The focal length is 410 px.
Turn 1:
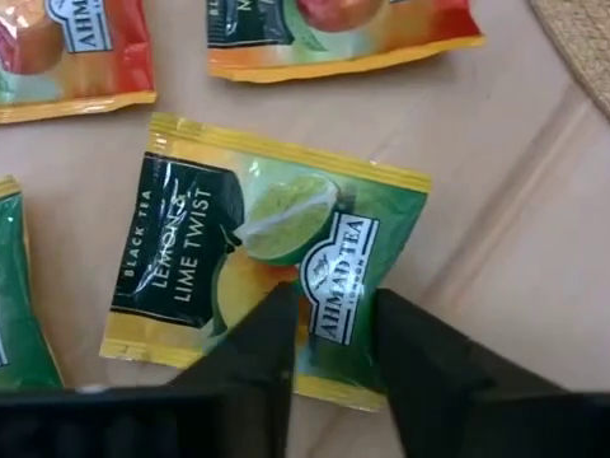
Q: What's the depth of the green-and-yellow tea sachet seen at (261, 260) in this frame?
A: 3.9 in
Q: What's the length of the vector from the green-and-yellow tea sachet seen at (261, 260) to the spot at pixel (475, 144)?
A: 2.5 in
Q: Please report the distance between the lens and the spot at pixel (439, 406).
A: 2.6 in
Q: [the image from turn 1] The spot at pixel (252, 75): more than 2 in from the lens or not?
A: yes
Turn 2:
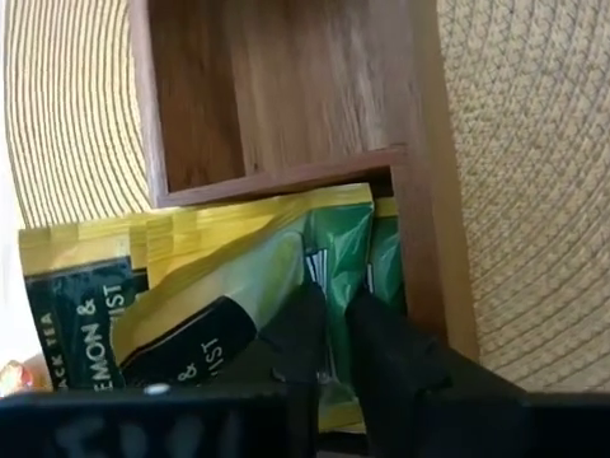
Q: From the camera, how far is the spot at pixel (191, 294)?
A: 3.7 in
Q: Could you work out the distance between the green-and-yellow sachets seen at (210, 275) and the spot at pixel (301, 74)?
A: 3.1 in
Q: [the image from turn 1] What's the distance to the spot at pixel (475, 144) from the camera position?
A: 4.2 in
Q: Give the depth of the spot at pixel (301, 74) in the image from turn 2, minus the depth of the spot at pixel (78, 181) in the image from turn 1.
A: 1.2 in
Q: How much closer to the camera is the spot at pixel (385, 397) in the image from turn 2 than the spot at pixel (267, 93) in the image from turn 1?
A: 1.3 in
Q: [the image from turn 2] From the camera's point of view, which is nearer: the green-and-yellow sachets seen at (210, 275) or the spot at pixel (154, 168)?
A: the green-and-yellow sachets seen at (210, 275)
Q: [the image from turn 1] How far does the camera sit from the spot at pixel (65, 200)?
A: 4.3 in
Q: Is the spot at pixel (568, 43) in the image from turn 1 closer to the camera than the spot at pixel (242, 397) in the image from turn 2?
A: no
